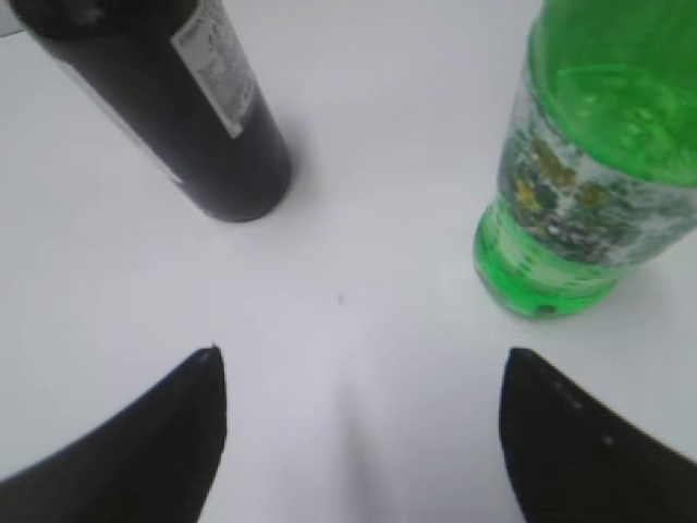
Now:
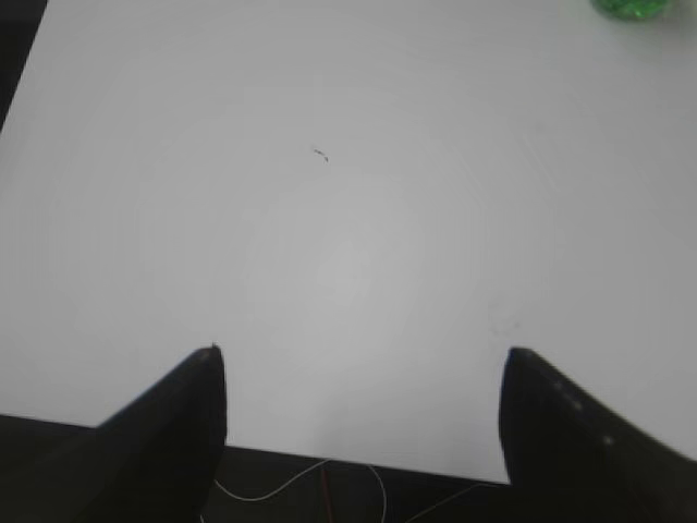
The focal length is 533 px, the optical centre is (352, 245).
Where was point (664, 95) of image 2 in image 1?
hidden
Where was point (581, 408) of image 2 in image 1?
on the gripper
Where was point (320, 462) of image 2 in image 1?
out of view
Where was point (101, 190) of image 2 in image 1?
out of view
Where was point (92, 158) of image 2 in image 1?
out of view
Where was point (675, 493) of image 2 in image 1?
on the gripper
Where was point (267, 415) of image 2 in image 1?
out of view
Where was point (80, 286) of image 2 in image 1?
out of view
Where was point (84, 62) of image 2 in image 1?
out of view
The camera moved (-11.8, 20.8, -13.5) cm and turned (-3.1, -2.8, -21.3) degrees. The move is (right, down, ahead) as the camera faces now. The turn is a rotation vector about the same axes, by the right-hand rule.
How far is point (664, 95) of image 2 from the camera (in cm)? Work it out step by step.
Match in image 1: hidden, so can't triangulate
Estimated depth ≈ 34.2 cm
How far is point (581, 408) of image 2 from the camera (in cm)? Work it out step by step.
Match in image 1: it moves with the camera, so can't triangulate
Estimated depth ≈ 9.0 cm
